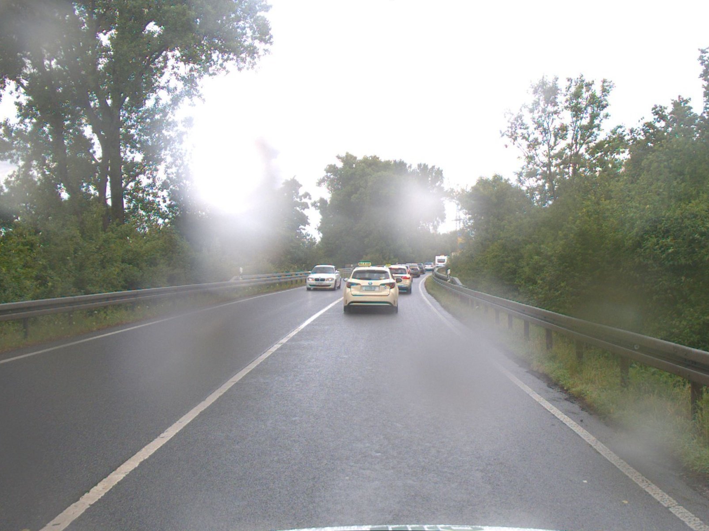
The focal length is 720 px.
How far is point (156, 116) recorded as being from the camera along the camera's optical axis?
4378cm

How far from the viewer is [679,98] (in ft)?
69.7

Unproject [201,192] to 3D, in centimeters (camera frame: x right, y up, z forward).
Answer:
(-1008, 461, 4779)

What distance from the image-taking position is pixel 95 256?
73.8 ft

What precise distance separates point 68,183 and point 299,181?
20.8 meters

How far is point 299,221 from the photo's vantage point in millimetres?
61079

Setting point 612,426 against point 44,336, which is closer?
point 612,426

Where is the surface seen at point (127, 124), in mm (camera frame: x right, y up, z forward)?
(-13596, 8063, 43555)

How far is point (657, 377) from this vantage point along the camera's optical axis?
27.5ft

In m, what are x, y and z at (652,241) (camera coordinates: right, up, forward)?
(4.44, 0.33, 10.47)

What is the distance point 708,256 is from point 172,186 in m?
41.1

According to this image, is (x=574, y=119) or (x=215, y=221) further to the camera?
(x=215, y=221)

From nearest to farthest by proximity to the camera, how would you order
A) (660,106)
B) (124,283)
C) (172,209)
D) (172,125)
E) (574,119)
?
(660,106), (124,283), (574,119), (172,125), (172,209)

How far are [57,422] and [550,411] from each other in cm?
497

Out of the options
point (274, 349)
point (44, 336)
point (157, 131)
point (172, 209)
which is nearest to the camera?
point (274, 349)

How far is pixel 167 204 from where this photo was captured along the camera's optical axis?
165 ft

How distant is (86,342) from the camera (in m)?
13.9

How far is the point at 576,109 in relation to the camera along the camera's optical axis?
34017 mm

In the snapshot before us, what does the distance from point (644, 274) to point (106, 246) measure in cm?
1784

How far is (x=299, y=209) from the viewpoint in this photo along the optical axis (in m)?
59.8

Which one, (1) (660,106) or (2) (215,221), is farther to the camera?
(2) (215,221)

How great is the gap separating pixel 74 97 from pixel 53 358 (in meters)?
33.9

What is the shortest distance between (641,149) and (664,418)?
16.7 meters
